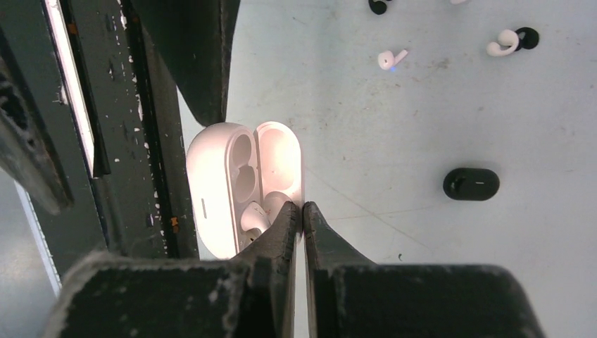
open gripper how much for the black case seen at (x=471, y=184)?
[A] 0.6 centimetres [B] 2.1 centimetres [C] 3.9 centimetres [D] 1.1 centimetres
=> C
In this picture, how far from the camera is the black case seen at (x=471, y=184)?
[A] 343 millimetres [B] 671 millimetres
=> A
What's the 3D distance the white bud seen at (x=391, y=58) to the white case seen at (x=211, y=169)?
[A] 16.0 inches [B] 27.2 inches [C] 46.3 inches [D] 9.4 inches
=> D
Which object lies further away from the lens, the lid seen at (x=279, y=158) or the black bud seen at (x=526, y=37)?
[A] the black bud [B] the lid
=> A
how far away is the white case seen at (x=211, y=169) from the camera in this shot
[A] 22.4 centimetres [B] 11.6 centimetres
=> B
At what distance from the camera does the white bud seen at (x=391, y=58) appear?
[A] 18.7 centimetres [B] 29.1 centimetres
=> B
